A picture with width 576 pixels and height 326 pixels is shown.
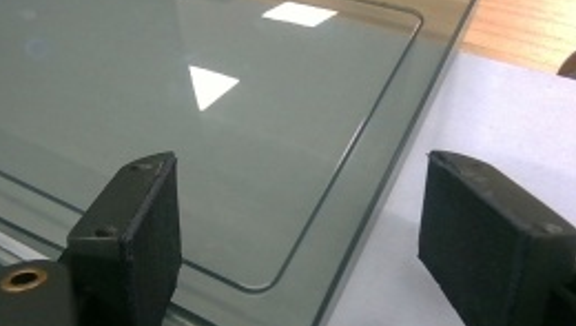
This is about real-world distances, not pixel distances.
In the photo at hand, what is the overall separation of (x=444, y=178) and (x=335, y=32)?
0.267ft

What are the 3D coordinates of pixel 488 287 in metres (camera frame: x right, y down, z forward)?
(0.033, 0.020, 0.079)

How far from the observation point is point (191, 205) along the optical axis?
0.425 feet

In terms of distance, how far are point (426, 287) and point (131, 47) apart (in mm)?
123

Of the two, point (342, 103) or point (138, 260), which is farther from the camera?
point (342, 103)

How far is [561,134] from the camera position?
0.13 metres

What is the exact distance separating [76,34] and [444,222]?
145mm

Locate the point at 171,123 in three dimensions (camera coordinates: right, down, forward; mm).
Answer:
(-36, -12, 149)

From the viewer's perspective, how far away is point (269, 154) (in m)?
0.14

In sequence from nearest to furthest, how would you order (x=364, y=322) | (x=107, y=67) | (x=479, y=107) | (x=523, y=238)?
(x=523, y=238) < (x=364, y=322) < (x=479, y=107) < (x=107, y=67)

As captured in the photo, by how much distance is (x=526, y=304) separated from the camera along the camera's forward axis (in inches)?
2.87

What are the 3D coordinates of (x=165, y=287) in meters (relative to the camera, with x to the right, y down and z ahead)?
(-0.022, 0.022, 0.085)

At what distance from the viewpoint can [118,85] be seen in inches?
6.22

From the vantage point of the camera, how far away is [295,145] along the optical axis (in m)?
0.14

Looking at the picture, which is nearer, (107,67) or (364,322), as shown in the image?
(364,322)

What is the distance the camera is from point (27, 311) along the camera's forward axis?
60mm

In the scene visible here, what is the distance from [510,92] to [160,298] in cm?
11.1

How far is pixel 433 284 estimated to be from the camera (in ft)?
0.38

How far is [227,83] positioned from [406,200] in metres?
0.07

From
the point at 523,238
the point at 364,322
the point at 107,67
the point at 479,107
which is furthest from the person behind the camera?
the point at 107,67

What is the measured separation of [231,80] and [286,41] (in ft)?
0.07

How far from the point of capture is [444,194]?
93mm
